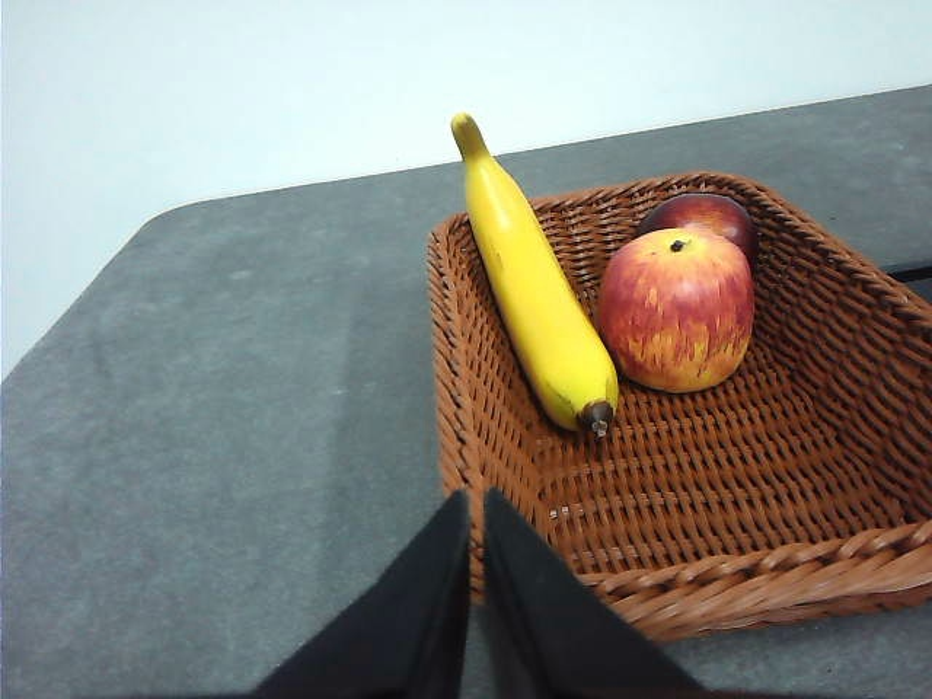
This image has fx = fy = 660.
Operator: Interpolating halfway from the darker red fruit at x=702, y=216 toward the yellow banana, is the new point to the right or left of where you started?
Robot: left
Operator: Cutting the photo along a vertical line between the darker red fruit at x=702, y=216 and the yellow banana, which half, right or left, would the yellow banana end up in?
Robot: left
